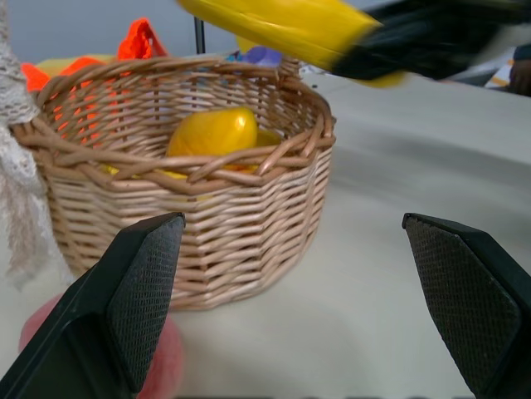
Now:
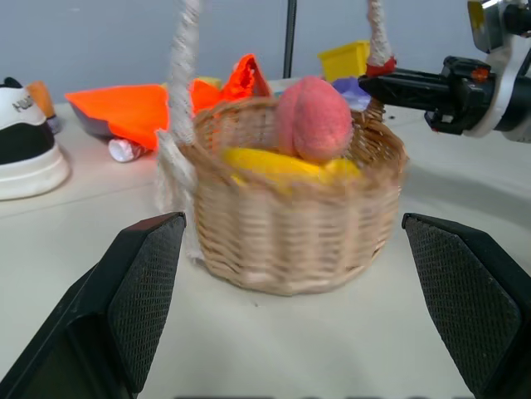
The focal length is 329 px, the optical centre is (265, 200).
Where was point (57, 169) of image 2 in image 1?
out of view
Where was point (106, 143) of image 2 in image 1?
out of view
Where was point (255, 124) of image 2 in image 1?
[145, 95]
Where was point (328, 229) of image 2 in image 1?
[244, 217]
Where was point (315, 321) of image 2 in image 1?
[243, 339]
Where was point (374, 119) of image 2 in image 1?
[290, 76]
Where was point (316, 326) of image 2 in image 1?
[245, 346]
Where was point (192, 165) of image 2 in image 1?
[28, 152]
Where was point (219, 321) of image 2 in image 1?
hidden
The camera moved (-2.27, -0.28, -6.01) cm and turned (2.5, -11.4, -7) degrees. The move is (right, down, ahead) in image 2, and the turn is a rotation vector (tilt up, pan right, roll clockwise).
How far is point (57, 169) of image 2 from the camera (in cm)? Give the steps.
Match in image 1: out of view, so can't triangulate
Depth ≈ 37.2 cm
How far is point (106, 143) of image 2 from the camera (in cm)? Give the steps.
Match in image 1: out of view, so can't triangulate
Depth ≈ 48.0 cm
